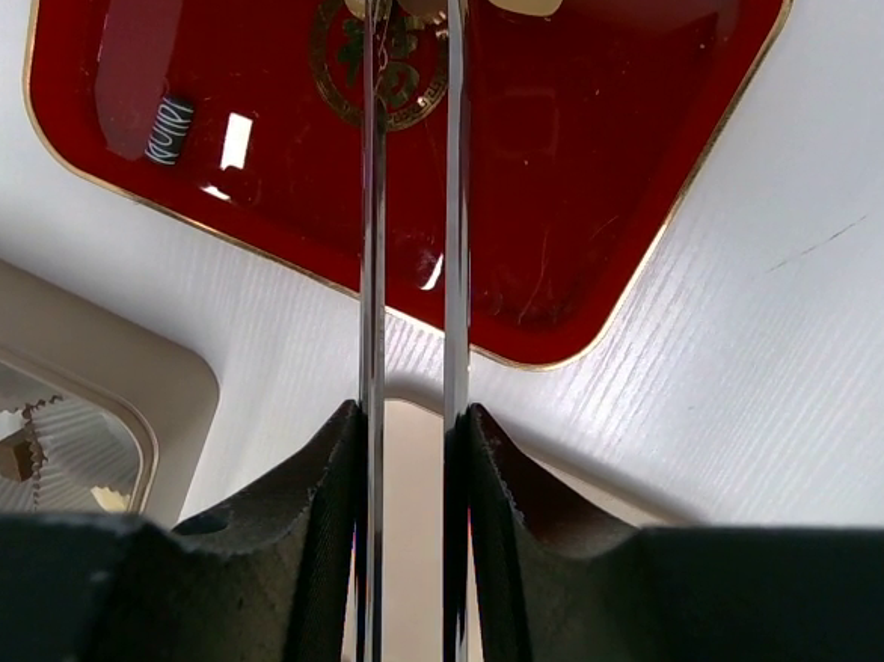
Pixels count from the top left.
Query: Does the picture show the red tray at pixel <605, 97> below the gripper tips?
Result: no
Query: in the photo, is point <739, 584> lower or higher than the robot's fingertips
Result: lower
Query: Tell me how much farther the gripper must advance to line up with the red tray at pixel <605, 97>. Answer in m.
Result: 0.122
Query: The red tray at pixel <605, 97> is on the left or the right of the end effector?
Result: right
